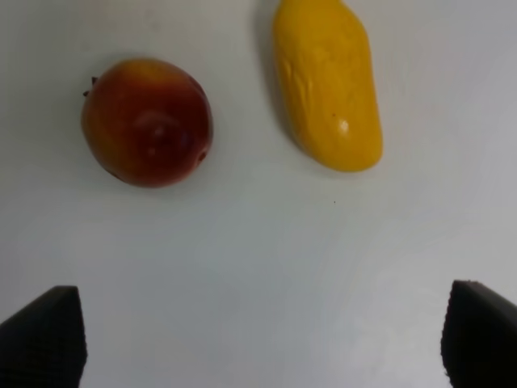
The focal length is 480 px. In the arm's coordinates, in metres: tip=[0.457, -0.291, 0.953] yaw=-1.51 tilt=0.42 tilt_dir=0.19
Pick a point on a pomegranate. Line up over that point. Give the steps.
Pomegranate: pixel (147, 121)
Where the gripper would land: (281, 248)
Error right in the image ≈ -0.074 m
Error up in the image ≈ 0.078 m
Image right, in the arm's axes = (cos(yaw), sin(yaw)) = (cos(-1.51), sin(-1.51)) = (0.061, -0.998)
Image up, in the arm's axes = (-sin(yaw), cos(yaw)) = (0.998, 0.061)
Move = error right · image right + error up · image up = -0.074 · (0.061, -0.998) + 0.078 · (0.998, 0.061) = (0.073, 0.079) m
Target = tip + move = (0.457, -0.291) + (0.073, 0.079) = (0.530, -0.212) m
Length of the move = √(0.073² + 0.079²) = 0.108 m
Lined up before the move (within 0.02 m)? 0.108 ≥ 0.02, so no
